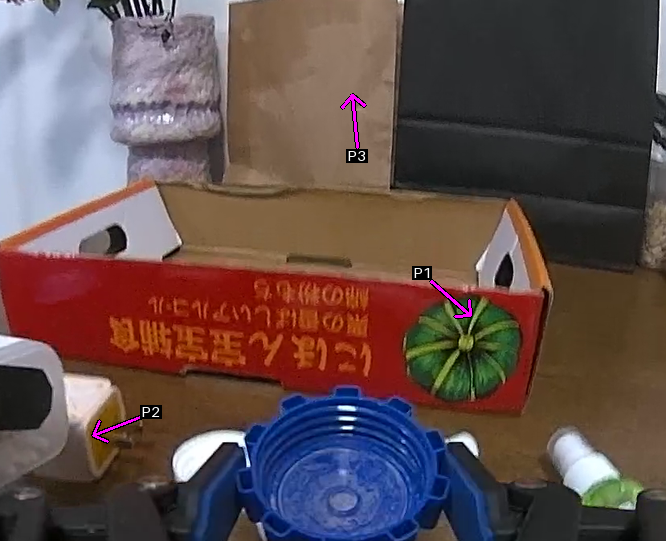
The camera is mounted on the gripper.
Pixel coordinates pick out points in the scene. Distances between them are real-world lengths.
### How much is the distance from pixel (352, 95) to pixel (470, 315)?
39.8cm

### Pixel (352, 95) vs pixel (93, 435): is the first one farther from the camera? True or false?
true

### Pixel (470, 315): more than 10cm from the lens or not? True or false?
true

